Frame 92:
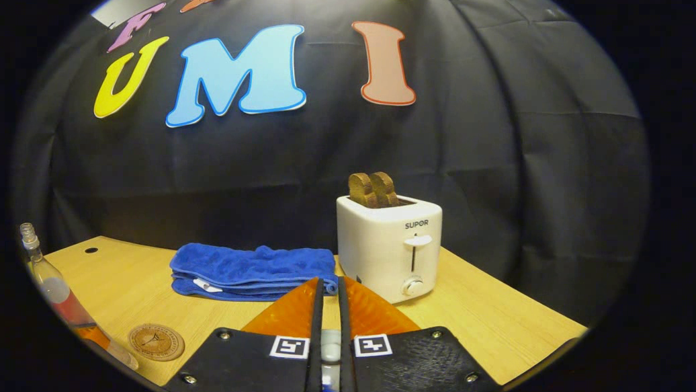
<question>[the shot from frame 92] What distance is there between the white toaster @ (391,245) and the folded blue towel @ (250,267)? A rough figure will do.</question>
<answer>25 cm.</answer>
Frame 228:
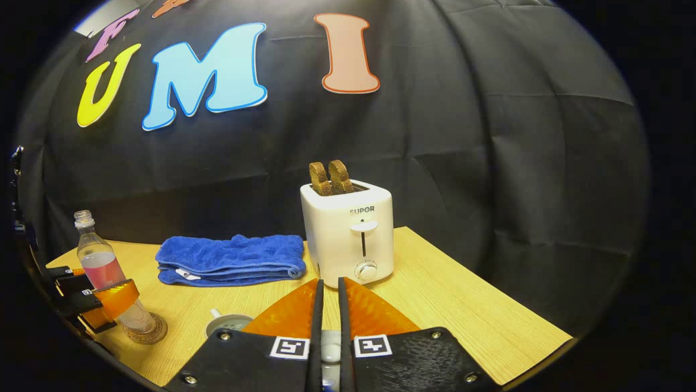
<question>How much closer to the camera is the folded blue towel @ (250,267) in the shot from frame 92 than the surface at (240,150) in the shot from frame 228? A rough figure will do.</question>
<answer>9 cm.</answer>
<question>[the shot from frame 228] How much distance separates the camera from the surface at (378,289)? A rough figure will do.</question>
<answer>30 cm.</answer>
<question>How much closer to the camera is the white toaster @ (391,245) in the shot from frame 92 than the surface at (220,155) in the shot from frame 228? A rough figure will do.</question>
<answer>16 cm.</answer>
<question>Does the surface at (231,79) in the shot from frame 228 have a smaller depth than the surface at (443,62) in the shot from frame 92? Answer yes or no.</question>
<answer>Yes.</answer>
